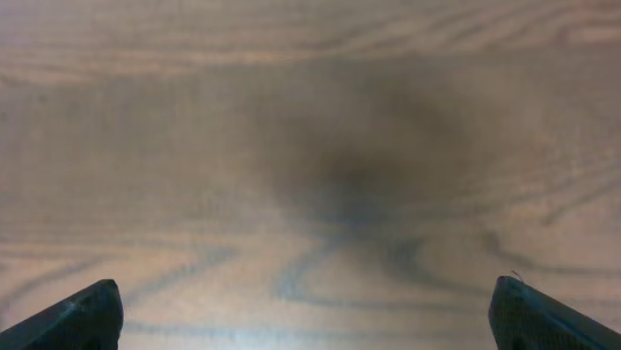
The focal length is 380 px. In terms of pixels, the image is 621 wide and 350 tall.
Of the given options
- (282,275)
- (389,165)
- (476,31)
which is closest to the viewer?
(282,275)

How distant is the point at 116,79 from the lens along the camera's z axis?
0.37 metres

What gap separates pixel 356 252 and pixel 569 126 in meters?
0.23

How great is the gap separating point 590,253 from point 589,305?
41 millimetres

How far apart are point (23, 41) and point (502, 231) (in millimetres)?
501

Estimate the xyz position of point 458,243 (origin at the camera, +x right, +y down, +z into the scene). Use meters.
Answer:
(0.120, 0.056, 0.307)

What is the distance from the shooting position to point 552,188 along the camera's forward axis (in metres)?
0.32

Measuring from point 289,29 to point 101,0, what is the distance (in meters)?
0.21

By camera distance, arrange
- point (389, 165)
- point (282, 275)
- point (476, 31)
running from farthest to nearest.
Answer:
point (476, 31)
point (389, 165)
point (282, 275)

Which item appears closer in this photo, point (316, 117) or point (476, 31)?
point (316, 117)

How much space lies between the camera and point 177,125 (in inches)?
13.68

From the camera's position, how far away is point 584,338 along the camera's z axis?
0.07 meters

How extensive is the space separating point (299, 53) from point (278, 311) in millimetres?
240

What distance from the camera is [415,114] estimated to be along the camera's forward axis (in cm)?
34.8

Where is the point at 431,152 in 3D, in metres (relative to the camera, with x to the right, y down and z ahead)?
(0.107, -0.020, 0.334)

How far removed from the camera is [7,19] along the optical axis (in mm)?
394

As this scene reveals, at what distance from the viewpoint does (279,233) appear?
312 millimetres

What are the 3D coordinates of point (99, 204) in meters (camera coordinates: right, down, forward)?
(-0.185, 0.026, 0.323)

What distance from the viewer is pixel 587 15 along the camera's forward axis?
38.1 centimetres

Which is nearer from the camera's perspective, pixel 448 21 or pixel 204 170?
pixel 204 170

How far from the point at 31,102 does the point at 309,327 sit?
339mm

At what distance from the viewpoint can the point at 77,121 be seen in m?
0.35

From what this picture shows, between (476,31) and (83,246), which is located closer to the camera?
(83,246)
